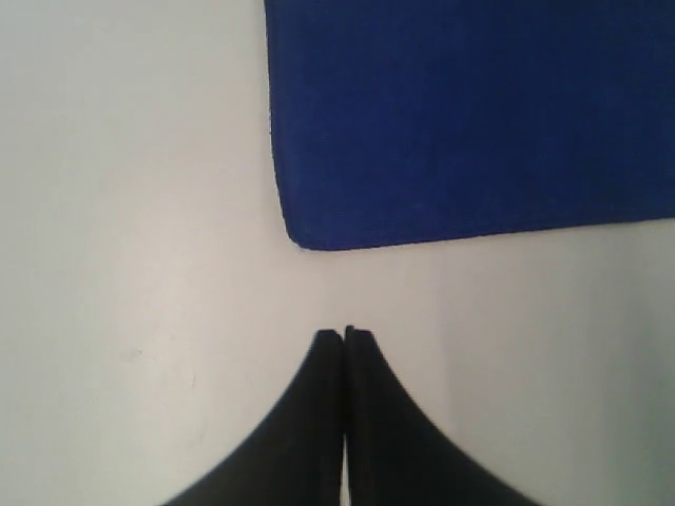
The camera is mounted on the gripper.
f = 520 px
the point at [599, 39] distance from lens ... 11.1 inches.
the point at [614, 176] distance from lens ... 10.5 inches.
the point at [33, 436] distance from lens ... 9.7 inches.
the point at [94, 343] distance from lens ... 10.1 inches.
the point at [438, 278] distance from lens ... 10.2 inches.
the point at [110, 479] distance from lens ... 9.5 inches.
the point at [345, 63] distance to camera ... 11.1 inches.
